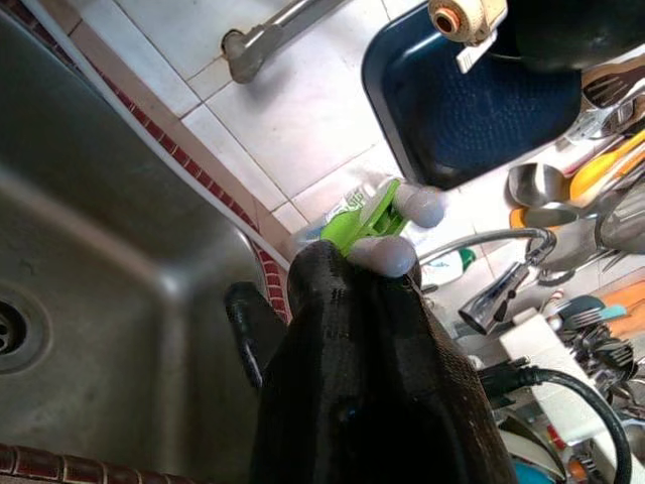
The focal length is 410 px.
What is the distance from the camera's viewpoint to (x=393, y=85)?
49.5cm

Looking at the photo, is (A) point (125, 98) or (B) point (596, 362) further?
(B) point (596, 362)

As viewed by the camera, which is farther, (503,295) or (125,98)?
(503,295)

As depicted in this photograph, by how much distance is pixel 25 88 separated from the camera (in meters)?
0.342

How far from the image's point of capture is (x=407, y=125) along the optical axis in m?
0.538

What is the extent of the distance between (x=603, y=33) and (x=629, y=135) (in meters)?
0.301

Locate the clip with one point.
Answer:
[368,216]

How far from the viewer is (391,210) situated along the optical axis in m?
0.092

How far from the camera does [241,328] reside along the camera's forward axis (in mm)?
107

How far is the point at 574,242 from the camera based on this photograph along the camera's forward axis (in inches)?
30.63

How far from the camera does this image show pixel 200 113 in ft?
1.610

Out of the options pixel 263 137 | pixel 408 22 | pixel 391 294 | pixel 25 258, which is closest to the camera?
pixel 391 294

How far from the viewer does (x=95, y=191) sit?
42.2cm

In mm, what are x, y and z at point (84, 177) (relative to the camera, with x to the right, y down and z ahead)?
(-247, -64, 409)

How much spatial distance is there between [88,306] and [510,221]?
0.680 metres

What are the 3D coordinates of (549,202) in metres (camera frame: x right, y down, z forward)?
(0.367, -0.063, 0.663)

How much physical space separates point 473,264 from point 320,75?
0.488 m

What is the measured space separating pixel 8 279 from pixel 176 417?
0.688ft
